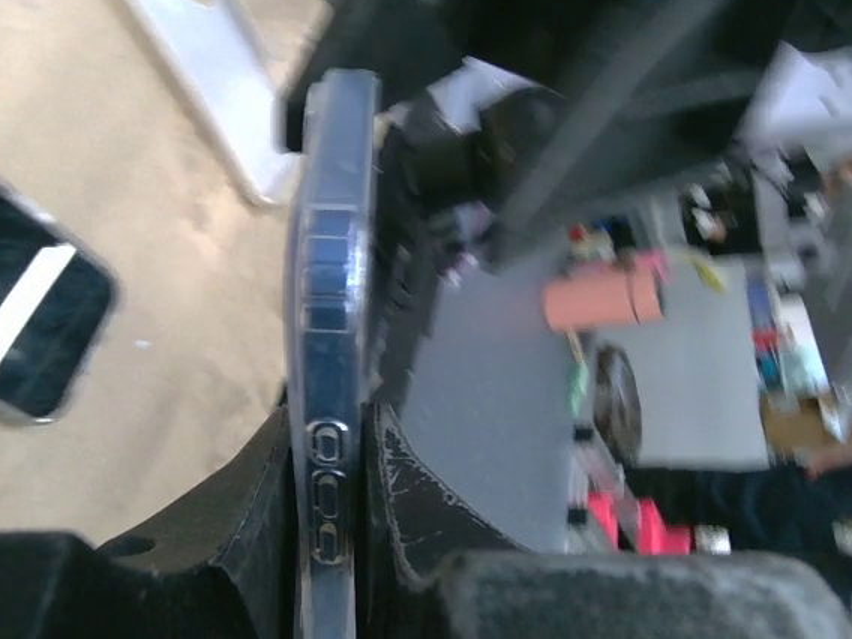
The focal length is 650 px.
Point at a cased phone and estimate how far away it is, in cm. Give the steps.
Pixel: (330, 216)
Edge pixels: (289, 365), (367, 368)
Size in pixels = √((367 − 289)² + (368 − 365)²) = 78 px
Physical size ≈ 1.1 cm
Distance from the camera = focal length × physical size ÷ size in pixels = 650 × 1.1 ÷ 78 = 9.2 cm
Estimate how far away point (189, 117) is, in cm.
35.1
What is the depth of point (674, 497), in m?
1.218
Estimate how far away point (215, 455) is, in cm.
33.7
